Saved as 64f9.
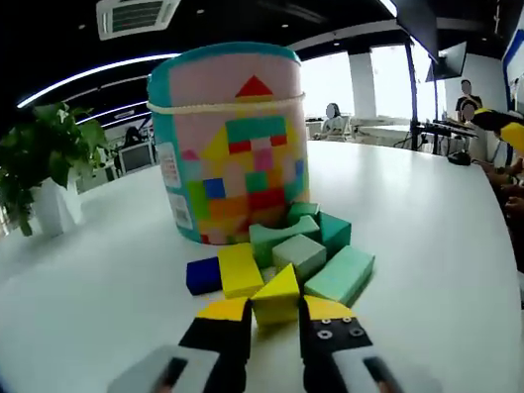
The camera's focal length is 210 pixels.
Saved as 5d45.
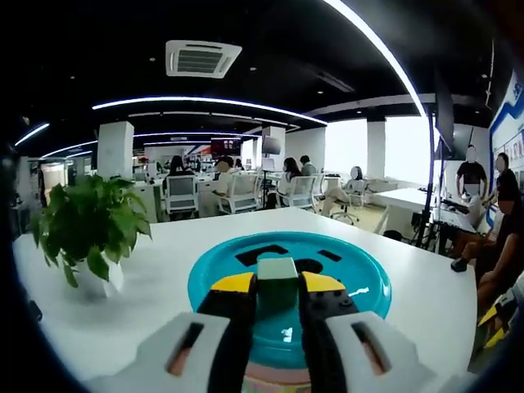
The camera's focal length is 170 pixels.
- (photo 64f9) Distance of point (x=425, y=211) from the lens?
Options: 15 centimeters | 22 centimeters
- 22 centimeters
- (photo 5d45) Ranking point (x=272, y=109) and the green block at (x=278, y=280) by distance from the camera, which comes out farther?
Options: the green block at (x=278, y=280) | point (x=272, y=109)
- point (x=272, y=109)
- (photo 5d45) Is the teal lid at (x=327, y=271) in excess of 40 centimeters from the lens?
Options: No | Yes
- No
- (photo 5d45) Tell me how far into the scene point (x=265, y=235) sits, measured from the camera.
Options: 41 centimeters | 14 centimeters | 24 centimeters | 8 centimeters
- 24 centimeters
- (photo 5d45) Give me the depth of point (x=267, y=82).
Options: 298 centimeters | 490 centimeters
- 298 centimeters
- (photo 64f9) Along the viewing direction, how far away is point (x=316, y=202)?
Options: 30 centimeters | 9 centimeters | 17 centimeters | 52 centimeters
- 30 centimeters
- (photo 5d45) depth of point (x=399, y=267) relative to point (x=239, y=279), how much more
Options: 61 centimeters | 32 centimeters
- 32 centimeters
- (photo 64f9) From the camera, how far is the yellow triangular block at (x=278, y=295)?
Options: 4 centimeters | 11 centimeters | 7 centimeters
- 11 centimeters
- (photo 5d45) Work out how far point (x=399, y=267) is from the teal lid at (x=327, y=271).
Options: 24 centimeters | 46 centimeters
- 46 centimeters
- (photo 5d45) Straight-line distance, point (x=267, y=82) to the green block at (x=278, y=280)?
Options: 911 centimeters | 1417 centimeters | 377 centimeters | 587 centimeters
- 377 centimeters
